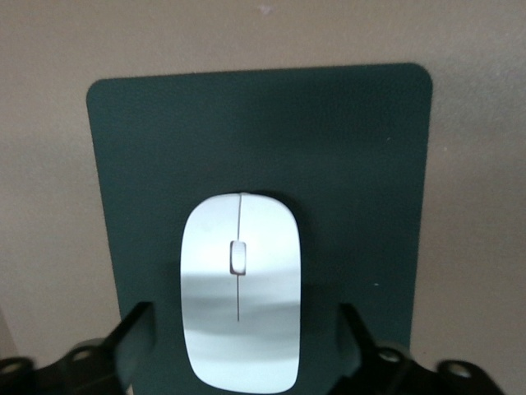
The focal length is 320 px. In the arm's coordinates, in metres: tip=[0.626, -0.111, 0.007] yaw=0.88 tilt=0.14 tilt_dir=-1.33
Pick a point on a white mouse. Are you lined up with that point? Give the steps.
White mouse: pixel (239, 288)
Going straight down, the gripper lands at: (245, 321)
Gap right in the image ≈ 0.000 m
Gap up in the image ≈ 0.026 m
Image right, in the arm's axes = (cos(yaw), sin(yaw)) = (cos(0.88), sin(0.88)) = (0.637, 0.771)
Image up, in the arm's axes = (-sin(yaw), cos(yaw)) = (-0.771, 0.637)
Move = gap right · image right + gap up · image up = 0.000 · (0.637, 0.771) + 0.026 · (-0.771, 0.637) = (-0.020, 0.017) m
Target = tip + move = (0.626, -0.111) + (-0.020, 0.017) = (0.606, -0.094) m
Length of the move = √((-0.020)² + 0.017²) = 0.026 m
Lined up (within 0.02 m)? 0.026 ≥ 0.02, so no
